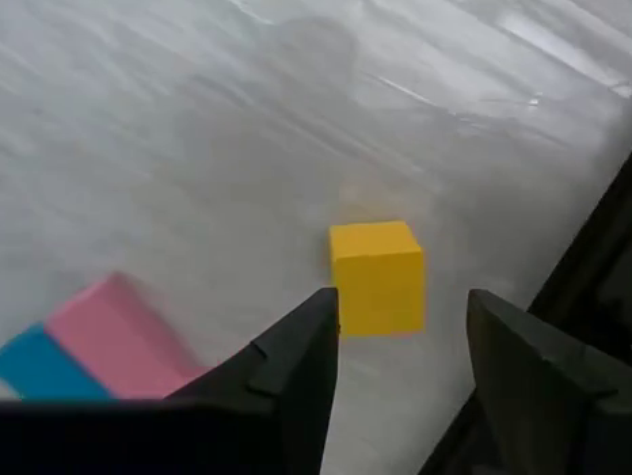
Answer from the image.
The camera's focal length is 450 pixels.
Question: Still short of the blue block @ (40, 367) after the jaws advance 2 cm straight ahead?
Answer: Yes.

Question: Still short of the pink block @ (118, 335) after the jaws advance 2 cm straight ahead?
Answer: Yes.

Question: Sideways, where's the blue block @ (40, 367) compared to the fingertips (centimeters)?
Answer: Close to 12.9 cm to the left.

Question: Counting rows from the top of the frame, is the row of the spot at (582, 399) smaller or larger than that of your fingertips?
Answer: The row number is larger for the spot at (582, 399).

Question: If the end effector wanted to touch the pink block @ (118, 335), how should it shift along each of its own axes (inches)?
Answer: It's 4.0 in to the left, 1.4 in down and 1.6 in forward in the gripper's frame.

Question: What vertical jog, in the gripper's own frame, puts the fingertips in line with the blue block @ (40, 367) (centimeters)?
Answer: It's 4.5 cm down.

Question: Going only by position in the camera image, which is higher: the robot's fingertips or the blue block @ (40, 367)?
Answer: The robot's fingertips are higher in the camera image.

